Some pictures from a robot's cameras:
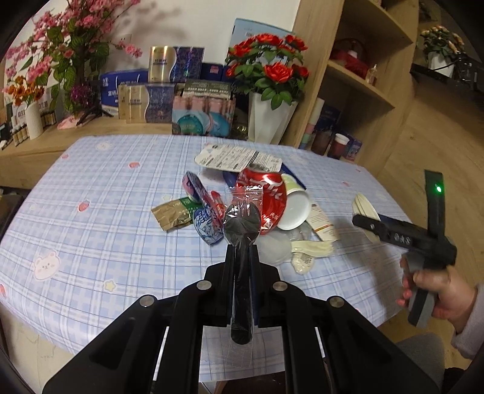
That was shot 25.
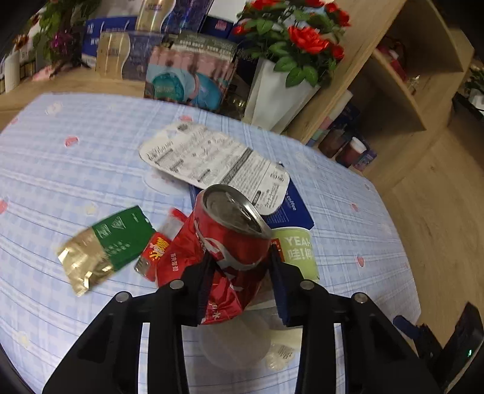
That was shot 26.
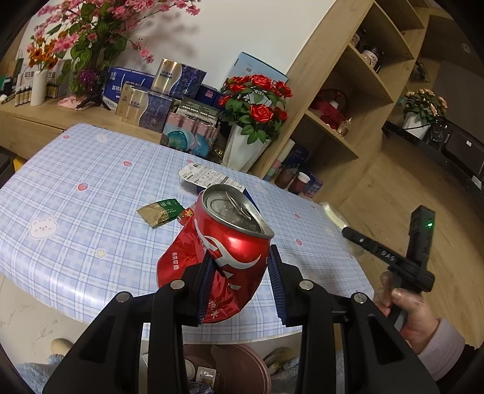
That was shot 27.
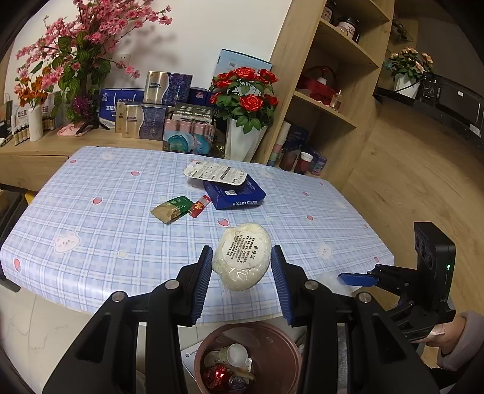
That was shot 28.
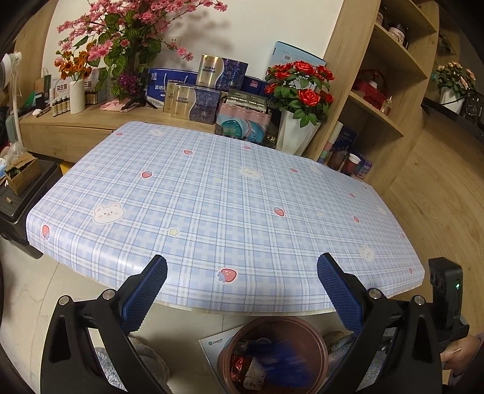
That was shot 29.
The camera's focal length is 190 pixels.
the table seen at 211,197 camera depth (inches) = 16
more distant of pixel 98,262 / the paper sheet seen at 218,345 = paper sheet seen at 218,345
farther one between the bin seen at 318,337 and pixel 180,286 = bin seen at 318,337
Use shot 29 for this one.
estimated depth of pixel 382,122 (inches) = 29
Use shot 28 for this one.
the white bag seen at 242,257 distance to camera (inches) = 5
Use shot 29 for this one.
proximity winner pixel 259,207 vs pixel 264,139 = pixel 259,207
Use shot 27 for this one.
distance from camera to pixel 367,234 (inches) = 30
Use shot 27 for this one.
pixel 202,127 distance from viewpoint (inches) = 25
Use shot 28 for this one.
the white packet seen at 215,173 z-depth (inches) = 19
